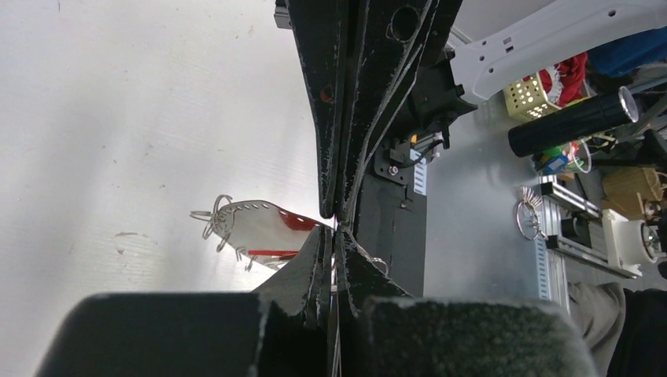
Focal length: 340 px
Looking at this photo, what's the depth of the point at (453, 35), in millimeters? 723 millimeters
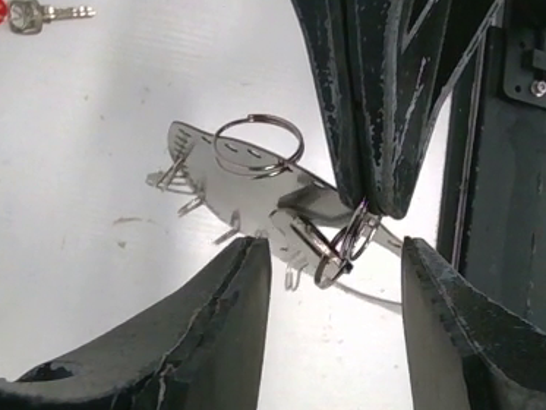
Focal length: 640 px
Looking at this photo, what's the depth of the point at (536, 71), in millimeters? 519 millimeters
